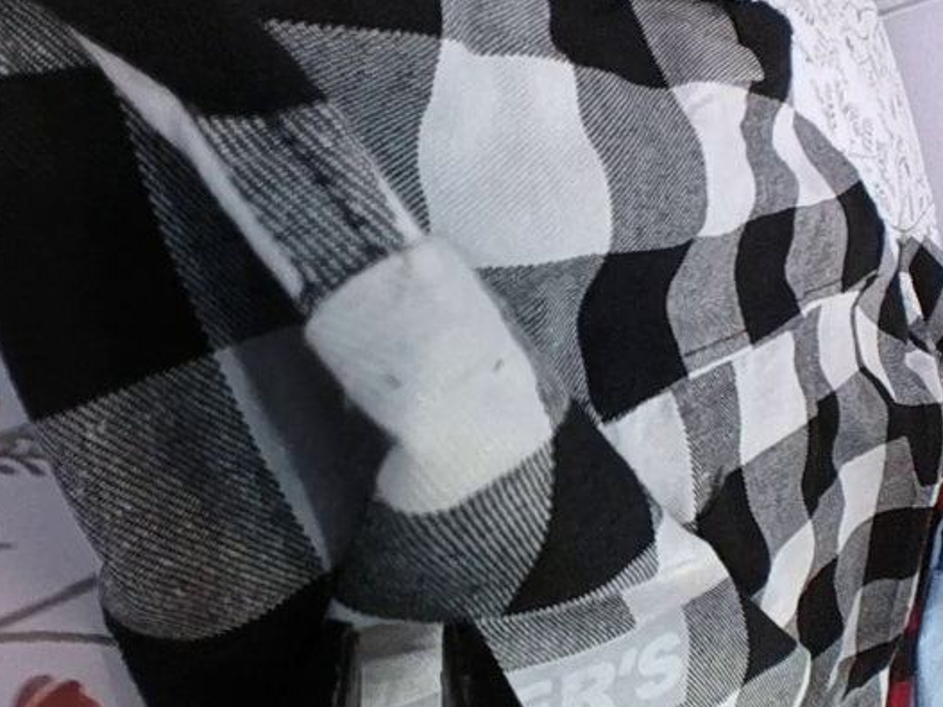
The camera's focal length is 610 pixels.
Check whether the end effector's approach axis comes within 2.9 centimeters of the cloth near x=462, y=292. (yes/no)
No
